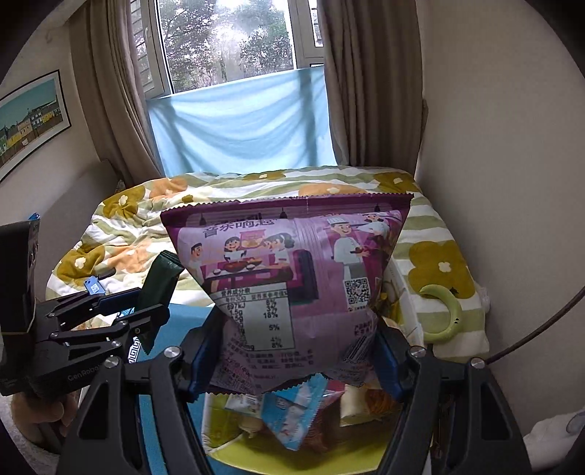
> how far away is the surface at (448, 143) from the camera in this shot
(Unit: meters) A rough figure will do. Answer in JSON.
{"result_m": 0.76}
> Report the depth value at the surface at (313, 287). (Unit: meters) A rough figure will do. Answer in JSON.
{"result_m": 0.08}
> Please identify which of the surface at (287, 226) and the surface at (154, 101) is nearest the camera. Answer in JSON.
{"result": "surface at (287, 226)"}
